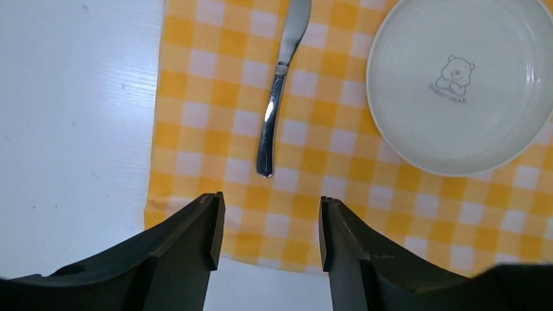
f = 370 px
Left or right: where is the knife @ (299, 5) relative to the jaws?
Right.
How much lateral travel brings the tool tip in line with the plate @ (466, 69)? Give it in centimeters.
Right 19.1 cm.
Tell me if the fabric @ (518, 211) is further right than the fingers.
Yes.
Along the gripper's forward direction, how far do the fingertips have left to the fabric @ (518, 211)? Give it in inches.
Around 5.4 in.
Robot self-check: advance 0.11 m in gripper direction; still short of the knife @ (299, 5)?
Yes.
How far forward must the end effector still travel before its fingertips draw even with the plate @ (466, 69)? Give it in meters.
Around 0.235 m.
